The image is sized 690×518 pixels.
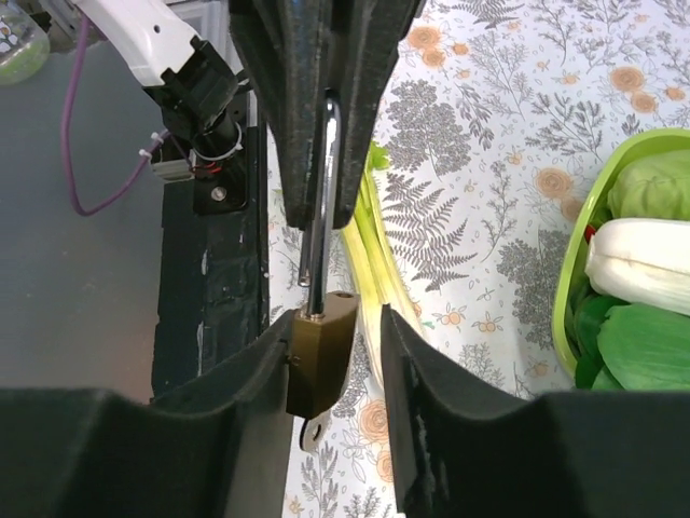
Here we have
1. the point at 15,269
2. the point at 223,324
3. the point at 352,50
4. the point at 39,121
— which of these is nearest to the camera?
the point at 352,50

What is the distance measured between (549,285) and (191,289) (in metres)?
0.393

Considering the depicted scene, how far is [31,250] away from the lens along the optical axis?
21.27 inches

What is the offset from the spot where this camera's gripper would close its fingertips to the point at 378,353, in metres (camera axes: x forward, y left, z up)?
(0.244, -0.032, -0.064)

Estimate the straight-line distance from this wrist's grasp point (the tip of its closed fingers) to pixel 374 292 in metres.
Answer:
0.275

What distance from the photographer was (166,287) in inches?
19.41

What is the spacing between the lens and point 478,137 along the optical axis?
51.5 centimetres

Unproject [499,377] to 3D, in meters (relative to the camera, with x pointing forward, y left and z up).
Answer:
(0.411, -0.150, -0.110)

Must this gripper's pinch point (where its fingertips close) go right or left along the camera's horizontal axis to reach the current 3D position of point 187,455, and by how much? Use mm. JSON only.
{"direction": "left", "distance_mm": 18}

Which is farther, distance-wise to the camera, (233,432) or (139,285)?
(139,285)

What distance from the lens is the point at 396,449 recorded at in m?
0.119

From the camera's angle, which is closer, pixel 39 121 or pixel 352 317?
pixel 352 317

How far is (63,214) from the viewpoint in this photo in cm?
55.6

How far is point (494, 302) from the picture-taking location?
0.438 metres

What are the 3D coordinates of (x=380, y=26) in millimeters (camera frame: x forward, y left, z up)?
(92, -8, 52)

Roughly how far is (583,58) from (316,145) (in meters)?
0.593

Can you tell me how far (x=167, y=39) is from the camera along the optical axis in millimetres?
408

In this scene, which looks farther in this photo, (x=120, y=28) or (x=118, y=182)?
(x=118, y=182)

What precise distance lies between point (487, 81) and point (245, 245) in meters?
0.374

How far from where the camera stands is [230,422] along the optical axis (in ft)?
0.209

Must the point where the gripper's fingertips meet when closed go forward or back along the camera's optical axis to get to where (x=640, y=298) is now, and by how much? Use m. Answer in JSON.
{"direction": "forward", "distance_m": 0.167}

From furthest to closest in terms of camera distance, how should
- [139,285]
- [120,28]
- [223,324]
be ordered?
1. [139,285]
2. [223,324]
3. [120,28]

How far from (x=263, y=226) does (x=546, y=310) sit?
1.071ft

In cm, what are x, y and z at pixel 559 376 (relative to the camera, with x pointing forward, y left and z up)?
(40.4, -20.5, -10.8)

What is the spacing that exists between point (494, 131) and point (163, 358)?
1.535 feet

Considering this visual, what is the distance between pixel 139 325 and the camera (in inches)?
18.94

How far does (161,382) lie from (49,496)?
1.539 ft
